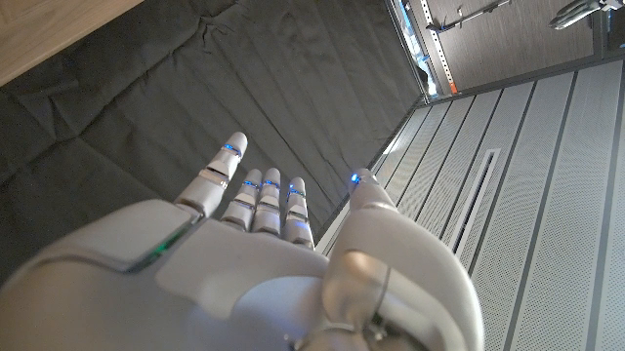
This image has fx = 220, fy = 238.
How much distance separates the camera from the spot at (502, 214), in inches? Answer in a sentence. In camera coordinates, the spot at (502, 214) has a depth of 49.7 inches.
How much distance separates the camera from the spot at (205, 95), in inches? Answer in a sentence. In camera coordinates, the spot at (205, 95) has a depth of 24.4 inches.
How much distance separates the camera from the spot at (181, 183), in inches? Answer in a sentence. In camera coordinates, the spot at (181, 183) has a depth of 24.4 inches.
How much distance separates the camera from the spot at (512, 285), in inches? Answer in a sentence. In camera coordinates, the spot at (512, 285) has a depth of 41.1 inches.
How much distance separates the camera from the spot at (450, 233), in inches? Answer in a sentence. In camera coordinates, the spot at (450, 233) has a depth of 53.9 inches.
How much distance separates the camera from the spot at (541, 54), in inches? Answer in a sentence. In camera coordinates, the spot at (541, 54) has a depth of 65.3 inches.
